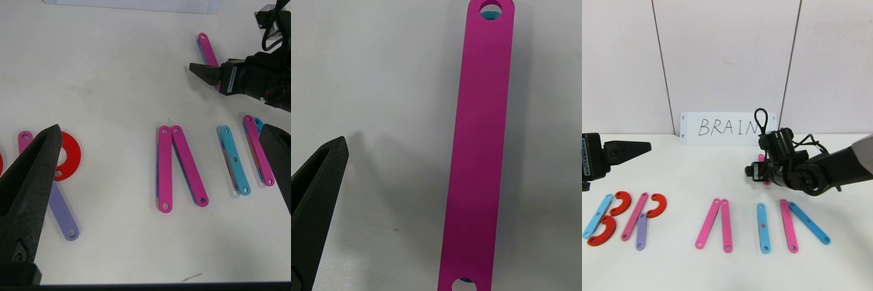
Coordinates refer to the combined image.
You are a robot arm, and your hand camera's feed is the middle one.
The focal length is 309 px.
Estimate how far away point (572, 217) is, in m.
0.13
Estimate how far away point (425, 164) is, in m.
0.14
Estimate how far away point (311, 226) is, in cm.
9.1
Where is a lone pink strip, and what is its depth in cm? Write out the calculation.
Position in the image: (478, 150)
Endpoints: (452, 151), (503, 156)
Apparent size = √((503 - 452)² + (156 - 151)²) = 51 px
Physical size ≈ 2.0 cm
Distance from the camera = focal length × physical size / apparent size = 309 × 2.0 / 51 = 12.1 cm
